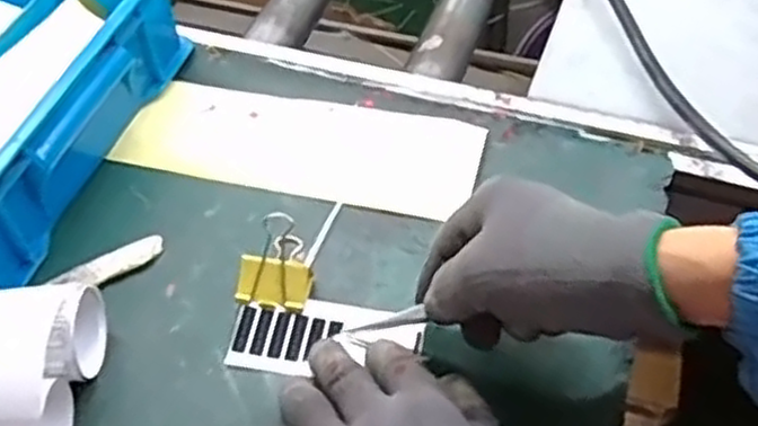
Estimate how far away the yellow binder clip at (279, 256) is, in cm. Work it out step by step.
Edge pixels: (274, 211), (274, 307)
True span ≈ 5.7 cm
Span in pixels = 307 - 211 = 96 px
Focal length ≈ 820 px
Depth = focal length × true span / span in pixels = 820 × 5.7 / 96 = 48.7 cm
